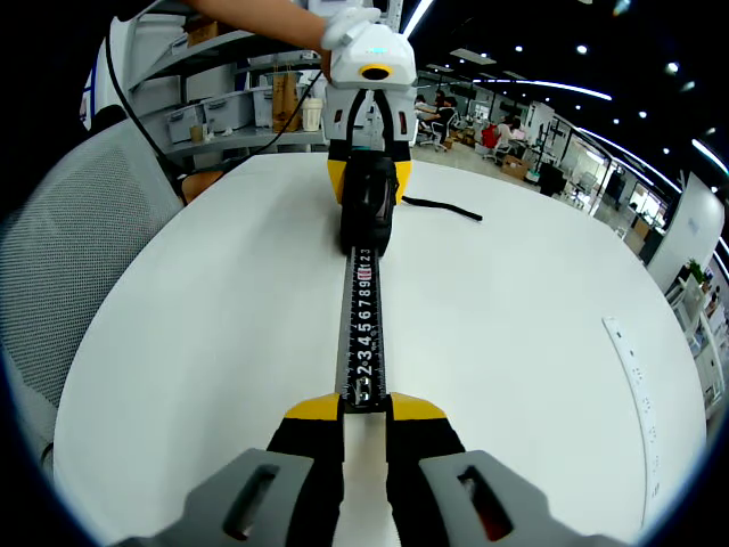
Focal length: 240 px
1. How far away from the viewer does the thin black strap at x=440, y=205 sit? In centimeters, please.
31.4 cm
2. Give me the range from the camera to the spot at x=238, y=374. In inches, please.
5.0 in
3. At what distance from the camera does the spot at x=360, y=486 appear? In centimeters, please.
9.0 cm
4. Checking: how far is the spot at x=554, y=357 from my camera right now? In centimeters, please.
15.2 cm
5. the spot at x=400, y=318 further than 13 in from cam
no
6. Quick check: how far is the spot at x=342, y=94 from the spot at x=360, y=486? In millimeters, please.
307 mm
